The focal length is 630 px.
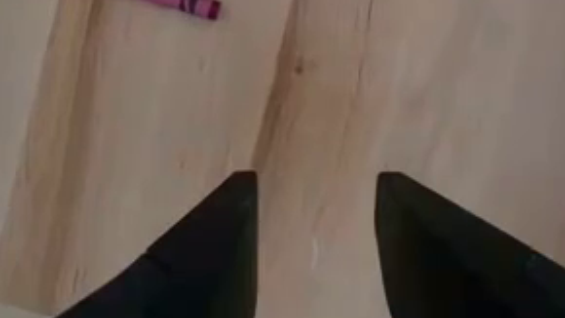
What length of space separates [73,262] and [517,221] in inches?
7.26

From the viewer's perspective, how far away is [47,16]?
0.25 m

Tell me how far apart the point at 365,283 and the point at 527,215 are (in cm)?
7.2

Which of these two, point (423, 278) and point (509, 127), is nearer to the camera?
point (423, 278)

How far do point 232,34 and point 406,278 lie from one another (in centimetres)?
17.9

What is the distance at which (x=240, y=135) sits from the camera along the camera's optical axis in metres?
0.26

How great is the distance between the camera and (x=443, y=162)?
0.857ft

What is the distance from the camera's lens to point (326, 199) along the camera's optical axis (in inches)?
10.35

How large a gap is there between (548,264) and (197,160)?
0.647 ft

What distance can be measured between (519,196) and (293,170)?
0.09m

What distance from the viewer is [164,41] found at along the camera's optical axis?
0.25 metres

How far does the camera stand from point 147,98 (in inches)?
10.10

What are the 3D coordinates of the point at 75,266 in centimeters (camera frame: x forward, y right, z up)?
(26.6, -8.6, -4.4)

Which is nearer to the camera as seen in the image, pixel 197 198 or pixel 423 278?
pixel 423 278

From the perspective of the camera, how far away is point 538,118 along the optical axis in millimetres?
259

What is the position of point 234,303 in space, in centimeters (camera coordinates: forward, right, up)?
(7.8, -0.6, -1.7)

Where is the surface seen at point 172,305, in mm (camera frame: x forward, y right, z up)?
(63, -11, -14)

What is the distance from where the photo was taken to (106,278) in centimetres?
26.7

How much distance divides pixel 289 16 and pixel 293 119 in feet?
0.14

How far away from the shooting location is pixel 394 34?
0.25 metres

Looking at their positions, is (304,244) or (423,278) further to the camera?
(304,244)
